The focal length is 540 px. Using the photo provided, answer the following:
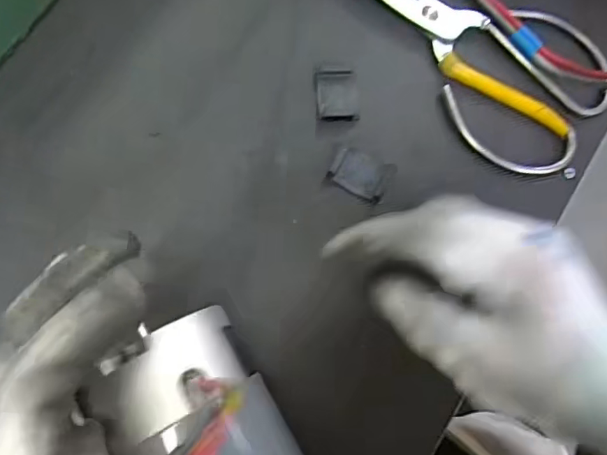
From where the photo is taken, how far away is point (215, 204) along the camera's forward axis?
1.037 feet

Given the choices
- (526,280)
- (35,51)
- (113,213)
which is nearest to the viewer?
(526,280)

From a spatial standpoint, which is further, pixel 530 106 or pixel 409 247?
pixel 530 106

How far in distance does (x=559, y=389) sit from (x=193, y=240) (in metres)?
0.199

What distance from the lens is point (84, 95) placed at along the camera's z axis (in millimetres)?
329

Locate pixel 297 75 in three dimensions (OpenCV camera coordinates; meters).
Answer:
(-0.004, -0.096, 0.340)

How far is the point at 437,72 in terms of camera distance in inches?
13.45

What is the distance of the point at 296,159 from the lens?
1.072 ft

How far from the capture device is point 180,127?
0.328 meters

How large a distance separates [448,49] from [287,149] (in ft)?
0.407

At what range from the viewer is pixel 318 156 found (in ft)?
1.075

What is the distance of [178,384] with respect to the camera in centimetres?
22.2

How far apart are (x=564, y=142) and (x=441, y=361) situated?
192 millimetres

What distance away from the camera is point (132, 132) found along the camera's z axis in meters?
0.324

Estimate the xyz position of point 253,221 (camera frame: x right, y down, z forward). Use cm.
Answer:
(-3.0, -0.4, 31.7)

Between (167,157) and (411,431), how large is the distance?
0.214 metres

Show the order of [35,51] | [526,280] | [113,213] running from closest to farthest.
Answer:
[526,280], [113,213], [35,51]

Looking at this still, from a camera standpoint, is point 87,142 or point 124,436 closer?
point 124,436

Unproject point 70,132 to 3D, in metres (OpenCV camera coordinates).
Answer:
(-0.140, -0.057, 0.321)

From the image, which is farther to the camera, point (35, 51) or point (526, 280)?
point (35, 51)

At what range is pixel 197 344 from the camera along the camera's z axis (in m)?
0.233

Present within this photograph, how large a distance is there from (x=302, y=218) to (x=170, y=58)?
133 millimetres

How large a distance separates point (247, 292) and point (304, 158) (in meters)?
0.088
